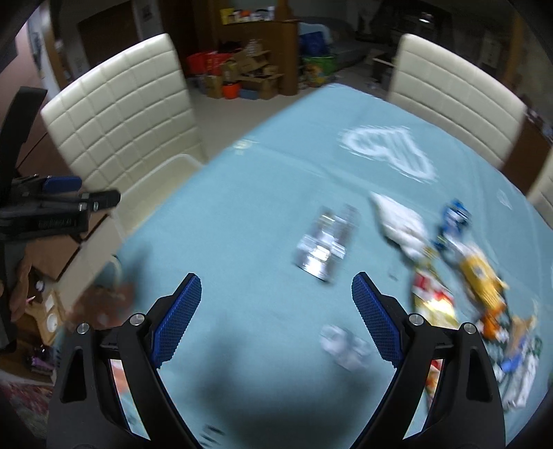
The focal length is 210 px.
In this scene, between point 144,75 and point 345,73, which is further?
point 345,73

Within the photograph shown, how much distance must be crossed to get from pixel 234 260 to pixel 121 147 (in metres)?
0.504

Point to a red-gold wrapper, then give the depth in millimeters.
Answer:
[431,296], 159 millimeters

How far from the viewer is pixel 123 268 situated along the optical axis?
0.669 feet

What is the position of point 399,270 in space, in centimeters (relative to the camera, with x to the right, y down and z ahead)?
(13.0, 5.2, 19.3)

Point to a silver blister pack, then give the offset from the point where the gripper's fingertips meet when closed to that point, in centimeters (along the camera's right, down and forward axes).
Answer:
(321, 245), offset (4.5, -1.2, 8.5)

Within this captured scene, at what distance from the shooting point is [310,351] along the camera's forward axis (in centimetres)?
15.8

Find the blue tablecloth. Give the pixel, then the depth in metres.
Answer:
(262, 207), 0.244 metres

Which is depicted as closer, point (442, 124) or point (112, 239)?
point (442, 124)

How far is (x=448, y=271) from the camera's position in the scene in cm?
18.5

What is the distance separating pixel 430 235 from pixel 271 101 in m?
2.175

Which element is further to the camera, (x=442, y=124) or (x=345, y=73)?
(x=345, y=73)

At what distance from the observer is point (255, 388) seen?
141mm

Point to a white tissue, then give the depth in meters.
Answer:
(401,225), 0.195 meters

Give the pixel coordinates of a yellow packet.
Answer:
(480, 272)

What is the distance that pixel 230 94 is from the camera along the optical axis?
2014 millimetres

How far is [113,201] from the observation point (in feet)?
0.503

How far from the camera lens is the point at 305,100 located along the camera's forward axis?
39.6 centimetres

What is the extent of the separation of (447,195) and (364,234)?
178 millimetres

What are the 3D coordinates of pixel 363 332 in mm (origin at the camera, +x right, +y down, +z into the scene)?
(80, 101, 163)

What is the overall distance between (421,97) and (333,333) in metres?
0.593

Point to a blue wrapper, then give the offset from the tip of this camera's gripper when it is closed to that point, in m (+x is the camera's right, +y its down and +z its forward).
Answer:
(456, 214), offset (0.202, -0.044, 0.047)

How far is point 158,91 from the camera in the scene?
16.75 inches
